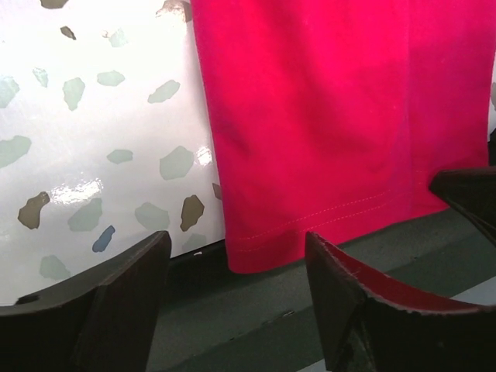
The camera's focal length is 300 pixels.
- left or right from the jaws to the pink cloth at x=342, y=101: Right.
- axial distance tip to the pink cloth: 51 mm.
